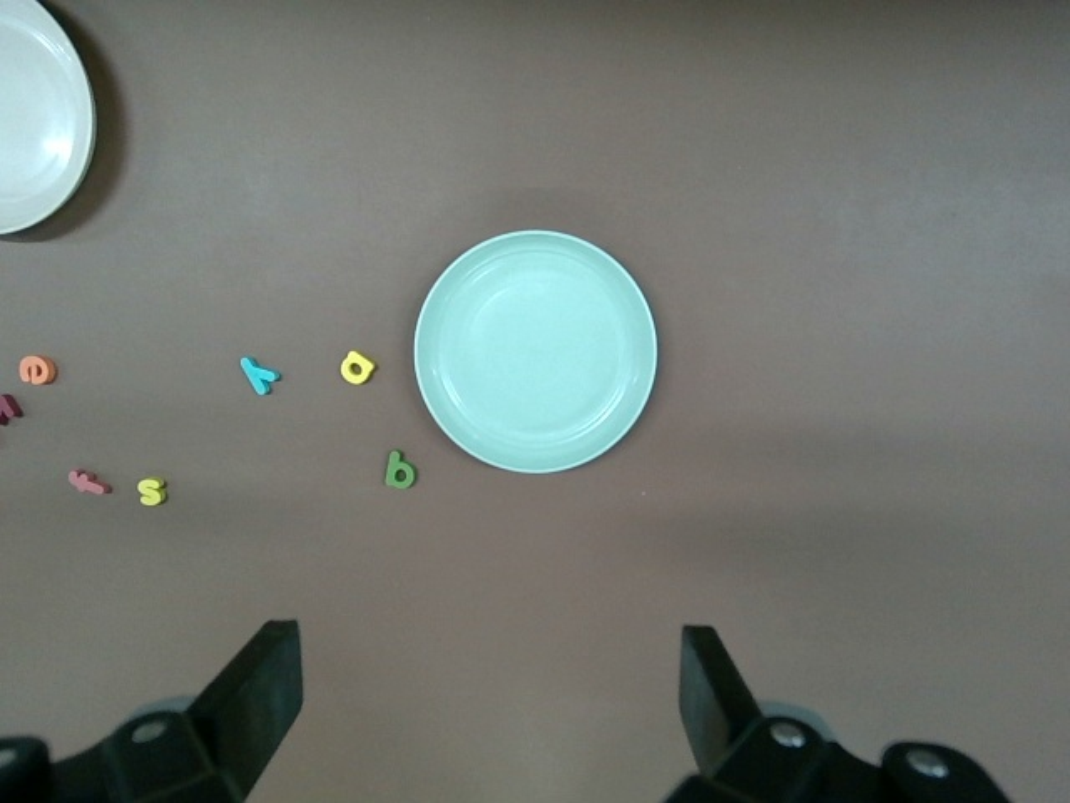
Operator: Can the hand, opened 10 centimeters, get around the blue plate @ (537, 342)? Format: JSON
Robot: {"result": false}
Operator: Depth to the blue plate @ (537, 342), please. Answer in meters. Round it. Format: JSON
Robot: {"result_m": 0.55}
